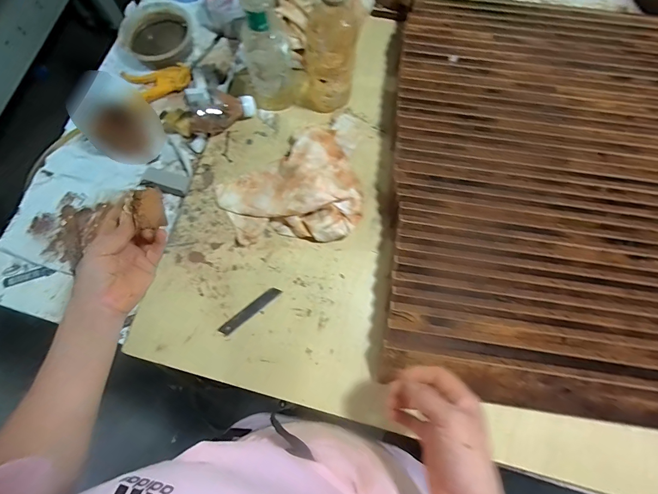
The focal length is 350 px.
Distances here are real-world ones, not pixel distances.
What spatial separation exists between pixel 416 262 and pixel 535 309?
158 millimetres

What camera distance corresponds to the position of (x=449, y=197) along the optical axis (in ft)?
1.604

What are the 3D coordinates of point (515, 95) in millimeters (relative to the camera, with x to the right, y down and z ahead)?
(280, -228, 528)

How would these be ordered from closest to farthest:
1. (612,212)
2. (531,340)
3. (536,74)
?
1. (531,340)
2. (612,212)
3. (536,74)

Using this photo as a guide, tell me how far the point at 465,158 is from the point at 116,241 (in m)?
0.463

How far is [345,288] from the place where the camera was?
0.508 metres

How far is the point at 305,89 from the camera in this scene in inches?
23.24

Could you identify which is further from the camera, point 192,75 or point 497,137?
point 192,75

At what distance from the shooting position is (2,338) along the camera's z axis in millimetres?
1401

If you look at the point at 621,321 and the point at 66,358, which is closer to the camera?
the point at 66,358

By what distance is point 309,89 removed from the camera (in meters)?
0.573

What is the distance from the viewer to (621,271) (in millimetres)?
457

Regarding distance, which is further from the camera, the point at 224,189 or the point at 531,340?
the point at 224,189

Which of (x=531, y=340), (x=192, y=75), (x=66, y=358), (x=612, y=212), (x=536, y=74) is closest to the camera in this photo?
(x=66, y=358)

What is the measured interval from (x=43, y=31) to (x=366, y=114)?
4.074 ft

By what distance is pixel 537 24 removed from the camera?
561 millimetres

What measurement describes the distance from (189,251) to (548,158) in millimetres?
539

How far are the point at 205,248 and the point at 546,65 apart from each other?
59.2cm

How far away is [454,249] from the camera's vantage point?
46.9 centimetres

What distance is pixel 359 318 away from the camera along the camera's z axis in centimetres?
49.4

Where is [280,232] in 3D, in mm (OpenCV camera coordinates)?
(-73, -23, 532)

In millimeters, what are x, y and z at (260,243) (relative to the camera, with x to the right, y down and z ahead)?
(-103, -5, 522)

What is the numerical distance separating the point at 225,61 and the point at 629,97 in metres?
0.651
